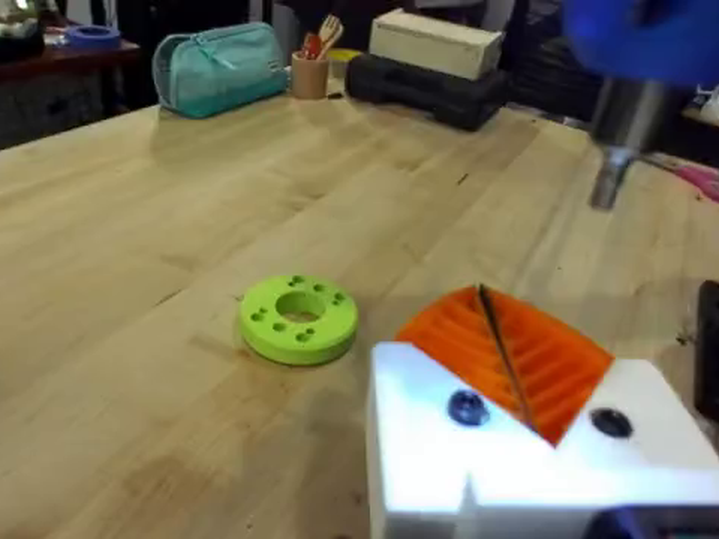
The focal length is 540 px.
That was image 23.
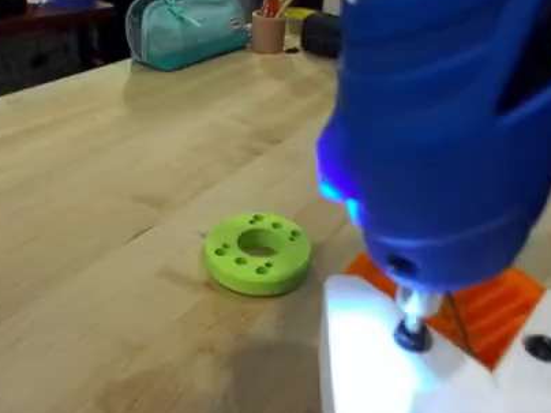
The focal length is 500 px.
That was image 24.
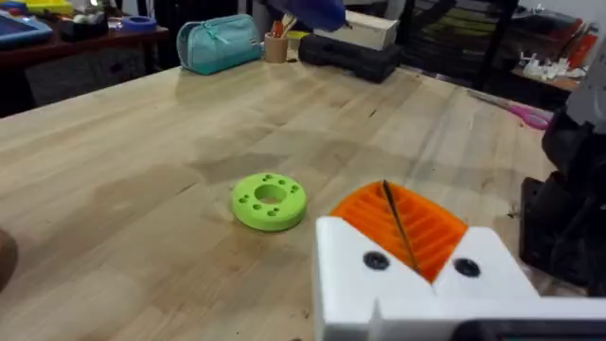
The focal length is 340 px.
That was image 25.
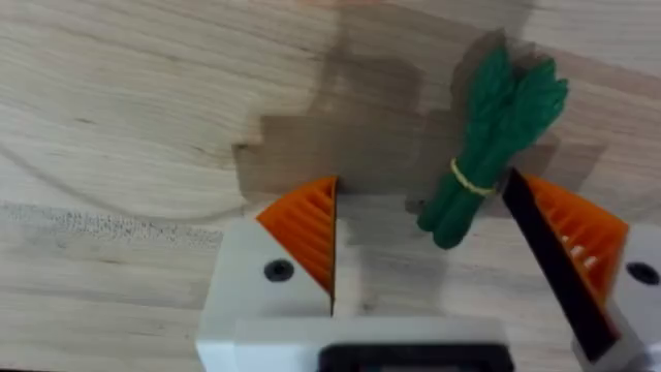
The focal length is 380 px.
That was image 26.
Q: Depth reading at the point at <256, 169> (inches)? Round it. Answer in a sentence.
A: The z-distance from the camera to the point at <256, 169> is 6 inches.
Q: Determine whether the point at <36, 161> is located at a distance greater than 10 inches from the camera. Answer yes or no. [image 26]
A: no
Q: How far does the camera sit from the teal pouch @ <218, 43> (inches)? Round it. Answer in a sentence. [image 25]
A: The z-distance from the camera to the teal pouch @ <218, 43> is 29 inches.
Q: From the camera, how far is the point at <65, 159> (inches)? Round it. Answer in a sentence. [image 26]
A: The depth of the point at <65, 159> is 6 inches.
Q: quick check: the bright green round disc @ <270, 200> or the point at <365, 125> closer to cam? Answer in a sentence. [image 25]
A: Between the bright green round disc @ <270, 200> and the point at <365, 125>, the one more in the foreground is the bright green round disc @ <270, 200>.
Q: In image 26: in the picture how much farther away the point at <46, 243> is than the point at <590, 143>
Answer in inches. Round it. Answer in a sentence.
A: The front-to-back separation from the point at <590, 143> back to the point at <46, 243> is 1 inch.
